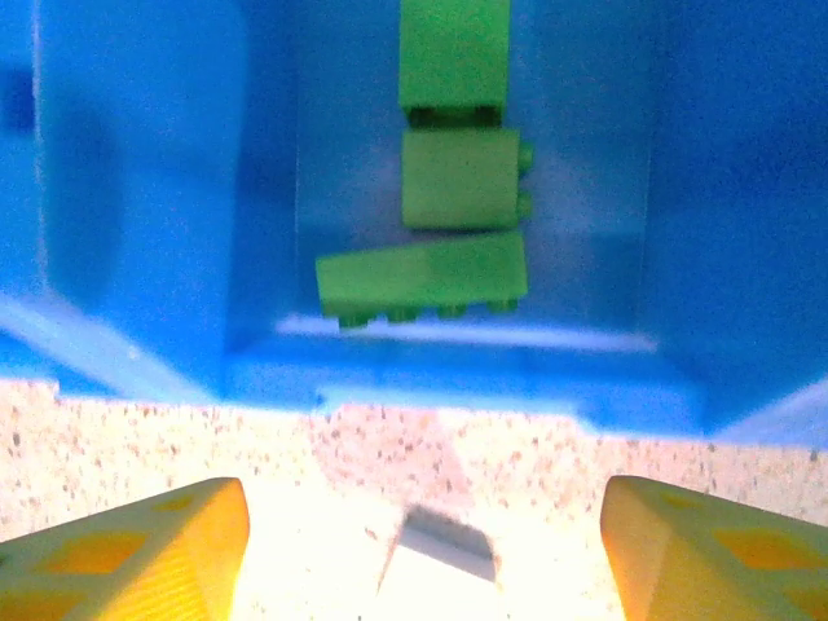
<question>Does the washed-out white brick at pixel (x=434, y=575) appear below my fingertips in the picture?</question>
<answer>Yes.</answer>
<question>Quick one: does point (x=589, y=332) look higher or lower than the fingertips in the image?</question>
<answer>Higher.</answer>
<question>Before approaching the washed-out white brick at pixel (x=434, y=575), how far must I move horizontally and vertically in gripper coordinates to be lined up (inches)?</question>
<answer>Right: 0.2 in, down: 3.7 in.</answer>
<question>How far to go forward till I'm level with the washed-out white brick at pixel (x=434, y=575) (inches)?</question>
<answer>About 2.1 in.</answer>
